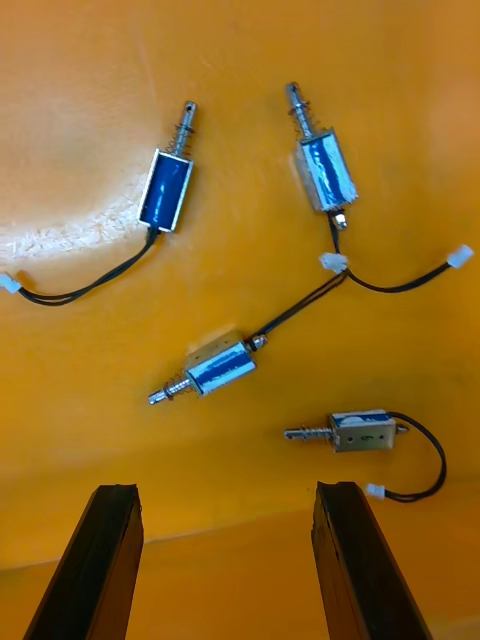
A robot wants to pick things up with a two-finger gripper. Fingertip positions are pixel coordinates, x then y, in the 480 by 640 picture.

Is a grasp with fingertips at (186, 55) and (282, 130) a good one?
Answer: No

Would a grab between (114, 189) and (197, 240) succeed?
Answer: Yes

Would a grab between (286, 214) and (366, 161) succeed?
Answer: Yes

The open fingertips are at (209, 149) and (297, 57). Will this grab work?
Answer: No

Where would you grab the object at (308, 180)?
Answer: [[275, 183], [359, 148]]

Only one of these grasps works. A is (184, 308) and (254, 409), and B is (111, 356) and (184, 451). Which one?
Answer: A

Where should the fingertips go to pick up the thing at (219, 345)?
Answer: [[185, 331], [225, 401]]

